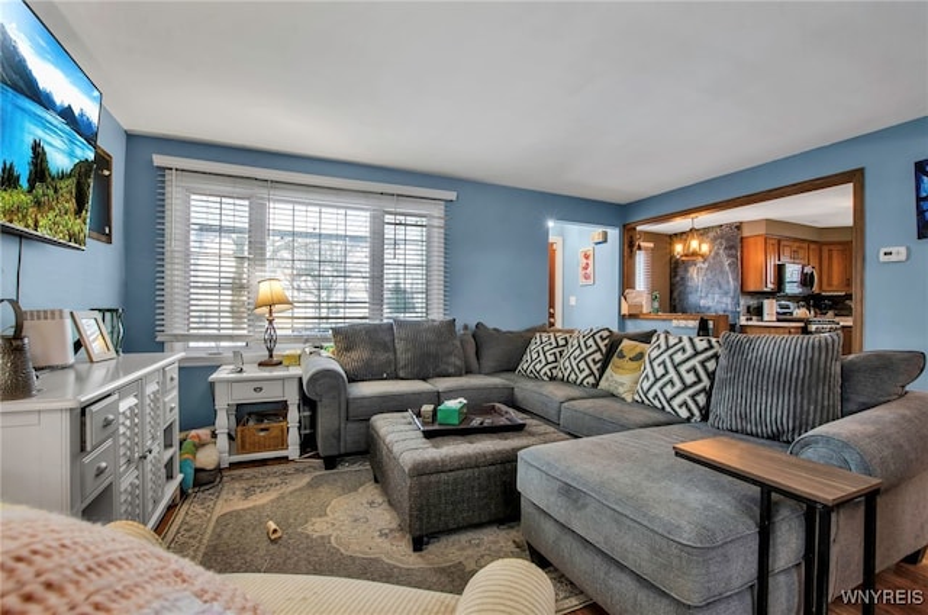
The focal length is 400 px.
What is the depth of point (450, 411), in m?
2.197
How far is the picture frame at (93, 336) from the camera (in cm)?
198.6
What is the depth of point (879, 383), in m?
1.764
